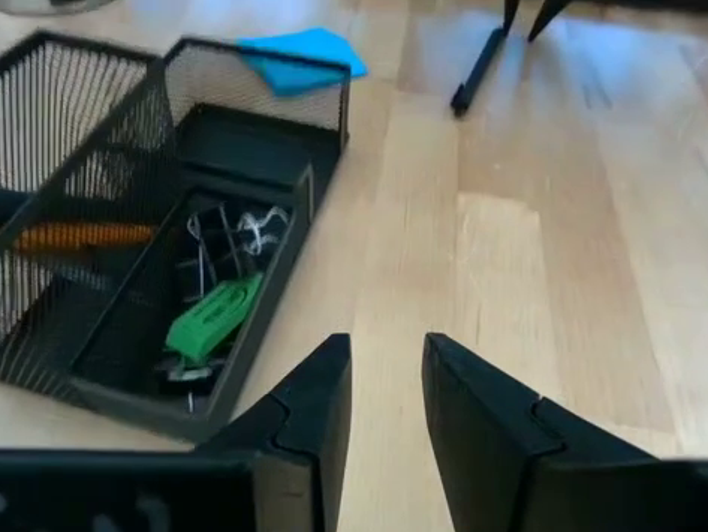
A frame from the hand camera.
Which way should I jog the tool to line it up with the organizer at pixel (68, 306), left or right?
To reach the organizer at pixel (68, 306), the hand has to go left.
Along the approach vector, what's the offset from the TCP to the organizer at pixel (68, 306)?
In the gripper's forward direction, the gap from the tips to the organizer at pixel (68, 306) measures 6.1 centimeters.
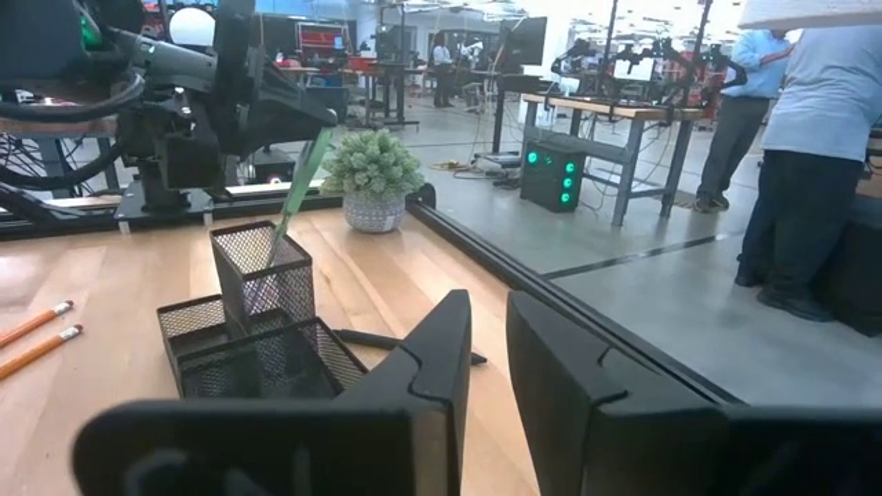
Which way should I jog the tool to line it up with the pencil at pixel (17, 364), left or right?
To reach the pencil at pixel (17, 364), the hand has to go left.
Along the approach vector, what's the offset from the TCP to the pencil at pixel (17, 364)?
In the gripper's forward direction, the gap from the tips to the pencil at pixel (17, 364) measures 20.8 centimeters.
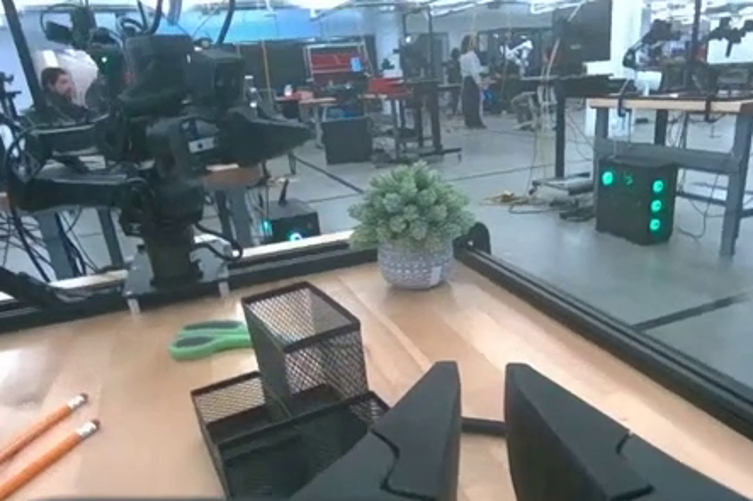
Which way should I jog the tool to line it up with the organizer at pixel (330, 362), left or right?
To reach the organizer at pixel (330, 362), the hand has to go left.
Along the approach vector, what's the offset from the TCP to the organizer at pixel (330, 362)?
In the gripper's forward direction, the gap from the tips to the organizer at pixel (330, 362) measures 22.8 centimeters.
